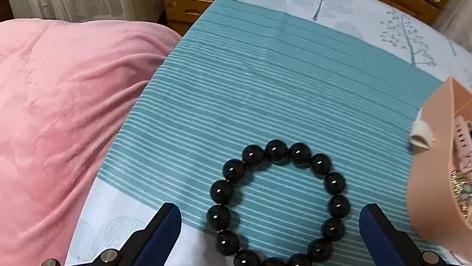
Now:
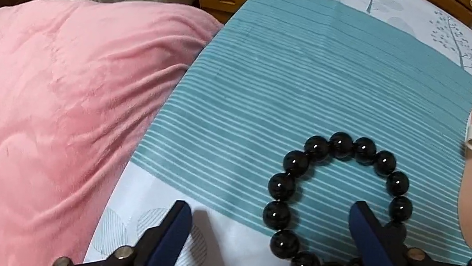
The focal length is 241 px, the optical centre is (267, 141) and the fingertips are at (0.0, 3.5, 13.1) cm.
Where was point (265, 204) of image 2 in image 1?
[208, 208]
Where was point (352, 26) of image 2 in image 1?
[296, 35]
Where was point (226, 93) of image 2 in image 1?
[175, 112]
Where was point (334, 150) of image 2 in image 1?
[270, 157]
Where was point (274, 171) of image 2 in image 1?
[216, 179]
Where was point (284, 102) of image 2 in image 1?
[227, 116]
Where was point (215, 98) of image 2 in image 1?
[165, 117]
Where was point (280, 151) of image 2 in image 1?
[222, 160]
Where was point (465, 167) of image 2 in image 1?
[413, 162]
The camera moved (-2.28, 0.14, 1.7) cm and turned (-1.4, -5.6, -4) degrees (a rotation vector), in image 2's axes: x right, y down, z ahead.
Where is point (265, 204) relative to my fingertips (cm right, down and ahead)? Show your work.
Match in image 1: (208, 208)
Lens distortion: too large to triangulate
Depth ≈ 12.8 cm
Right of the camera = (x − centre x) × depth ÷ focal length = (265 − 267) × 12.8 ÷ 241 = -0.1 cm
Down from the camera = (y − centre y) × depth ÷ focal length = (204 − 141) × 12.8 ÷ 241 = 3.3 cm
Offset = (right, down, depth) − fingertips = (-0.1, 3.3, 12.8) − (0.0, 3.5, 13.1) = (-0.1, -0.2, -0.3) cm
Would the fingertips close on that exact spot? yes
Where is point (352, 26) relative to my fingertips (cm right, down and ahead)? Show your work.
Match in image 1: (296, 35)
Lens distortion: too large to triangulate
Depth ≈ 19.8 cm
Right of the camera ≈ 8.1 cm
Down from the camera ≈ -10.9 cm
Offset = (right, down, depth) − fingertips = (8.1, -10.9, 19.8) − (0.0, 3.5, 13.1) = (8.1, -14.4, 6.7) cm
Would the fingertips close on that exact spot? no
